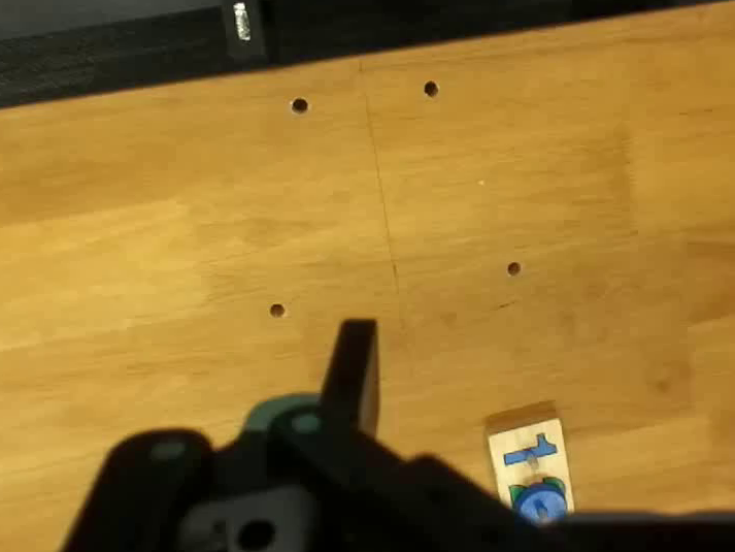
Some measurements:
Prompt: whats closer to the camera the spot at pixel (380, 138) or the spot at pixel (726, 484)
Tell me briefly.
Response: Should be the spot at pixel (380, 138).

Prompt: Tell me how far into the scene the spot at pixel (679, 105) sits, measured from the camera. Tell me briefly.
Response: Close to 48 cm.

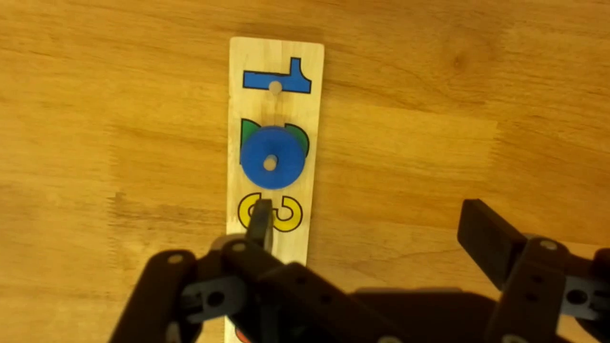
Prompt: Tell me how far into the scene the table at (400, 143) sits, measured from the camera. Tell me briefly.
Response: Close to 23 cm.

